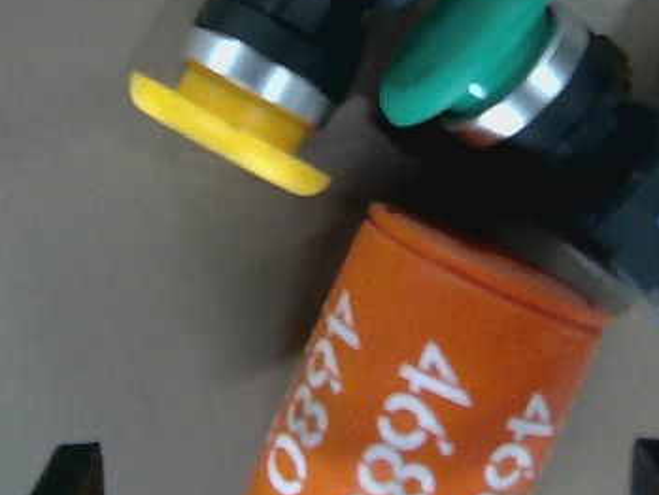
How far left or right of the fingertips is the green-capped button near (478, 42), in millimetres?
Probably 14 millimetres right.
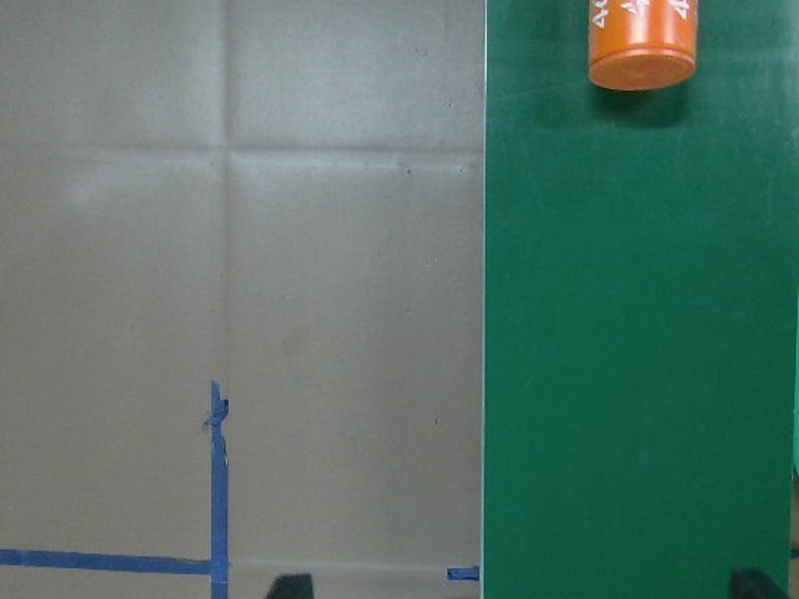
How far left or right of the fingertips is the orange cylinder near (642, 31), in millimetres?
Probably 58 millimetres right.
